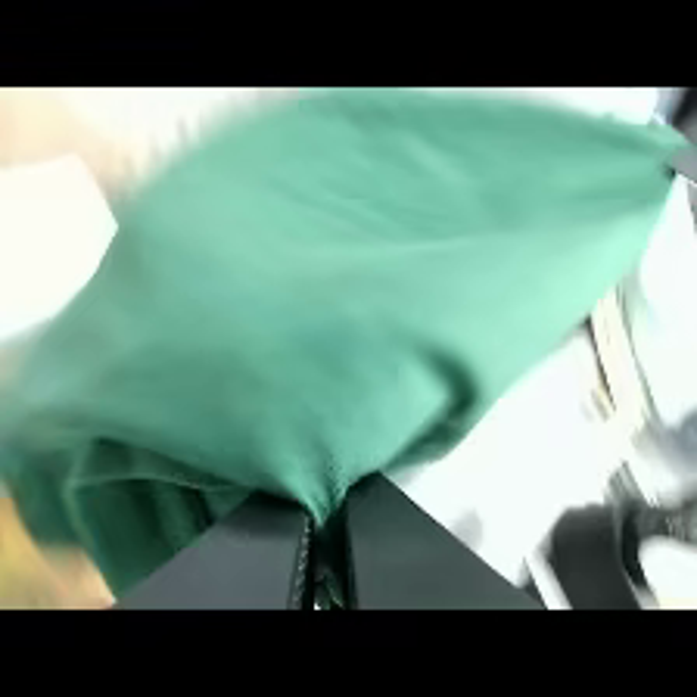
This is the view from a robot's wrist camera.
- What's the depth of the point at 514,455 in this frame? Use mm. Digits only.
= 735
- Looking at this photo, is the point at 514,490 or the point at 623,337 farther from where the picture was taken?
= point at 623,337
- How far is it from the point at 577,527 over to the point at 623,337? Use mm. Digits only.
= 267
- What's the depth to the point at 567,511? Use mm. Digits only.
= 714
